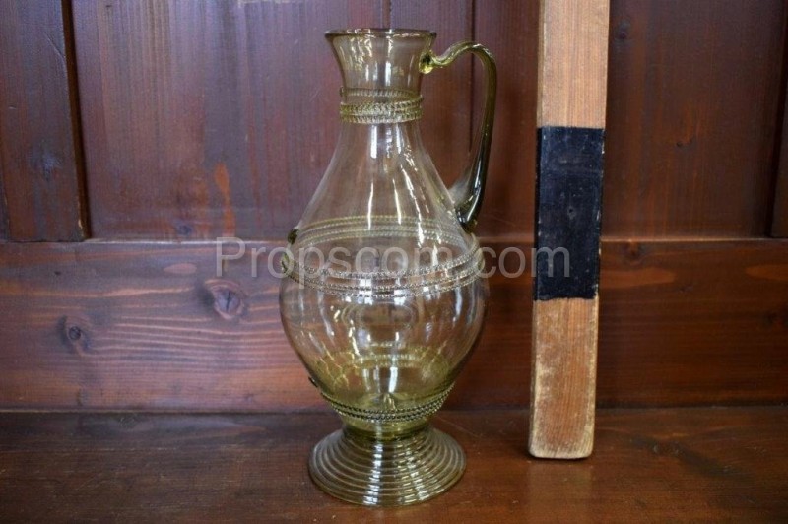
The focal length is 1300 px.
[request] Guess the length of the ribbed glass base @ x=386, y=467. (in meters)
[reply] 0.089 m
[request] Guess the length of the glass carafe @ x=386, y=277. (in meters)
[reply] 0.268 m
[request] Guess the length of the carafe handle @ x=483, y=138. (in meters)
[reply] 0.110 m
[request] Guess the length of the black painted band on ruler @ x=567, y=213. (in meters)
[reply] 0.099 m
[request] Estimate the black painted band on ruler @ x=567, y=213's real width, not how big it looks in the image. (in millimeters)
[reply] 37 mm
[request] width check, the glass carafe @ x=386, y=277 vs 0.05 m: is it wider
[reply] yes
